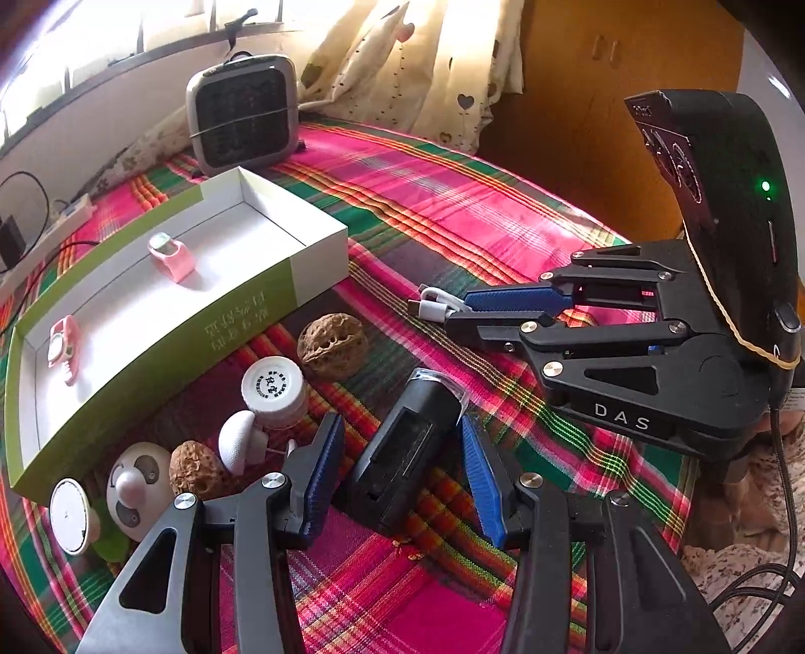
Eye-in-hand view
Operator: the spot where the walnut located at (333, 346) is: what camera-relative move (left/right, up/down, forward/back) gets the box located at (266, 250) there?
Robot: 0.063 metres to the right, 0.063 metres down, 0.066 metres back.
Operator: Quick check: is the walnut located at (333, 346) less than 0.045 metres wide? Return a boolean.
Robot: True
